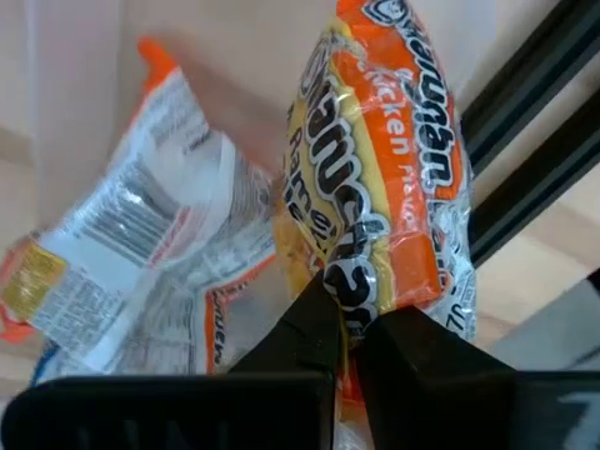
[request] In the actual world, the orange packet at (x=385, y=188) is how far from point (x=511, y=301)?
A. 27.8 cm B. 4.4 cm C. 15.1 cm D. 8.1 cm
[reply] A.
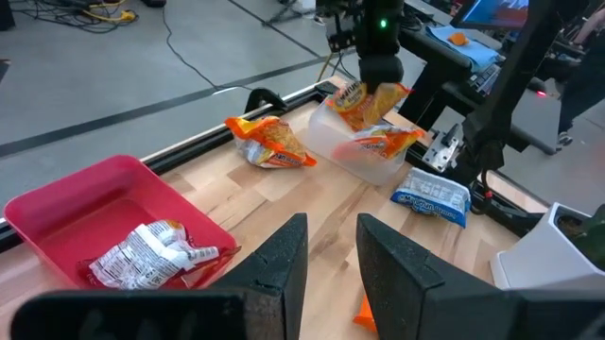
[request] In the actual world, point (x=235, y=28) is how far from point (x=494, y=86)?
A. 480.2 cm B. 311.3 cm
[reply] B.
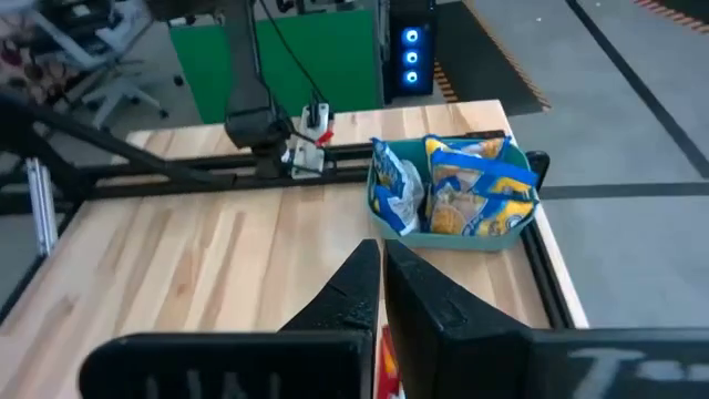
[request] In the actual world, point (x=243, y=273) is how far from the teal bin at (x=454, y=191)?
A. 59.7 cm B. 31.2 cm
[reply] B.
